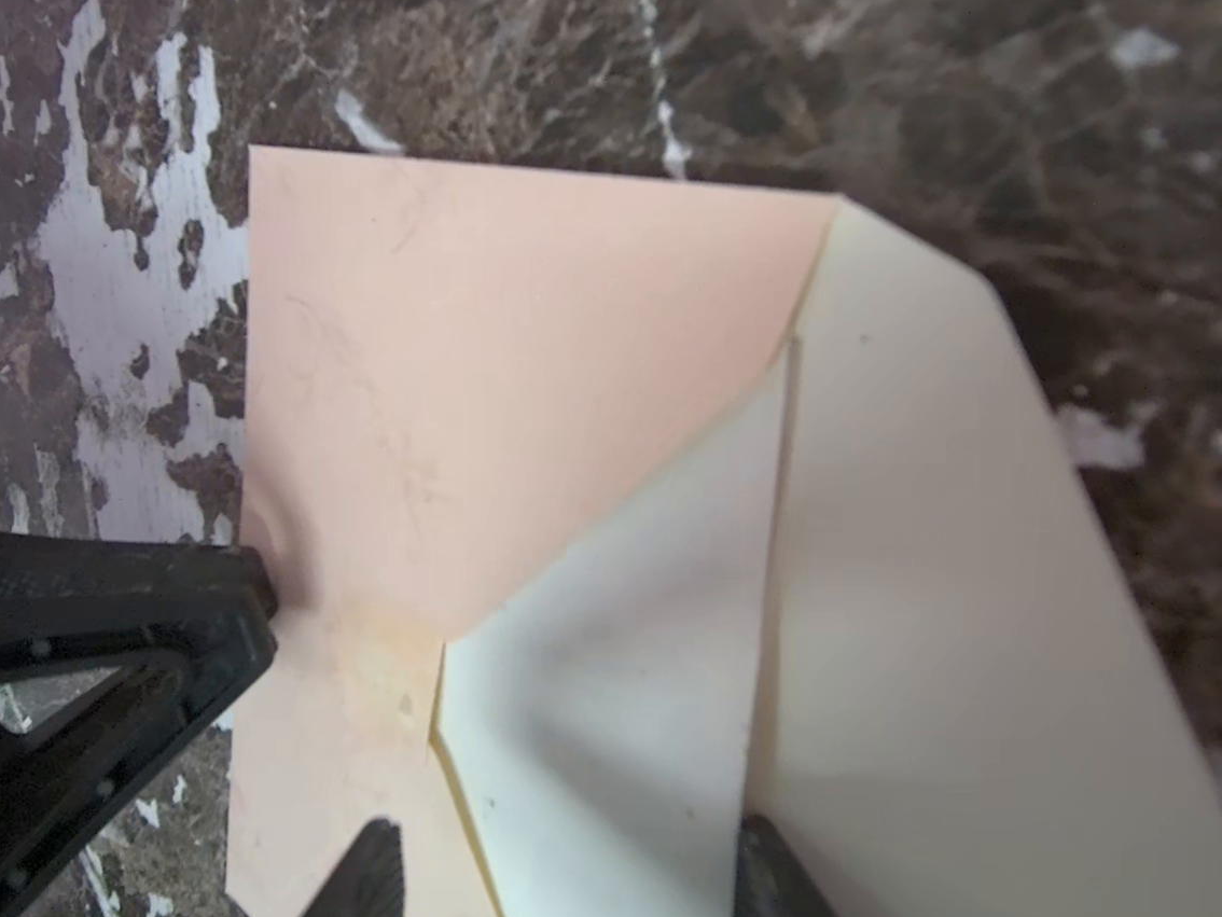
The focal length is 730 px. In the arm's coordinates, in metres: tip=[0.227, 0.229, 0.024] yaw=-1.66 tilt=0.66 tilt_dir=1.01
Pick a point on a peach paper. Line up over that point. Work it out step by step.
Peach paper: pixel (385, 432)
Where the gripper would land: (605, 744)
Gap right in the image ≈ -0.046 m
Gap up in the image ≈ 0.036 m
Image right, in the arm's axes = (cos(yaw), sin(yaw)) = (cos(-1.66), sin(-1.66)) = (-0.089, -0.996)
Image up, in the arm's axes = (-sin(yaw), cos(yaw)) = (0.996, -0.089)
Move = gap right × image right + gap up × image up = -0.046 × (-0.089, -0.996) + 0.036 × (0.996, -0.089) = (0.040, 0.043) m
Target = tip + move = (0.227, 0.229) + (0.040, 0.043) = (0.267, 0.272) m
Distance to move = √(0.040² + 0.043²) = 0.059 m
Lined up before the move (within 0.02 m)? 0.059 ≥ 0.02, so no
